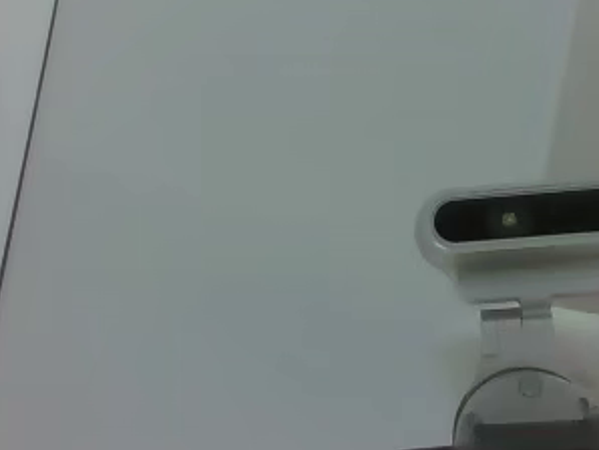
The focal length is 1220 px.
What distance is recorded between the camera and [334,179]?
918 millimetres

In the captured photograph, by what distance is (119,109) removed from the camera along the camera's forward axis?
950mm

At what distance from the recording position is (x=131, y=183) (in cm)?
94.8

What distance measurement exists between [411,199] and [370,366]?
12.7 cm

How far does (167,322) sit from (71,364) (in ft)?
0.275

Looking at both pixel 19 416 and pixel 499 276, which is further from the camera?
pixel 19 416

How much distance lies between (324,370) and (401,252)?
10.5 centimetres

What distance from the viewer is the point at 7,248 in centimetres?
96.4

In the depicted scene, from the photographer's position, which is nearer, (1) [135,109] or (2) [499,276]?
(2) [499,276]

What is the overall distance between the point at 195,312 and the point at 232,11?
23.3cm

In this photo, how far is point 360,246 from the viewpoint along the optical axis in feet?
2.994

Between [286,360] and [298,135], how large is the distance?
0.558 feet

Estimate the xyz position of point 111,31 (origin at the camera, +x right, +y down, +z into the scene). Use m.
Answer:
(-0.146, -0.152, 0.952)

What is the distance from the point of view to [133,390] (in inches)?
37.21

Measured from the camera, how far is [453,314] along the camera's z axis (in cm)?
90.0

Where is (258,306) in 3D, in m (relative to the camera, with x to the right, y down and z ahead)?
(-0.031, 0.062, 0.927)

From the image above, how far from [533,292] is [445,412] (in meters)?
0.369

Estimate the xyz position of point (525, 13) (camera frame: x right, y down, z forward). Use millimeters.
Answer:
(167, -157, 897)

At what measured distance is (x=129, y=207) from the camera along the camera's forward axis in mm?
948

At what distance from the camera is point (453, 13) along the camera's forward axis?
906 mm

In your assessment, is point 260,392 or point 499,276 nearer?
point 499,276
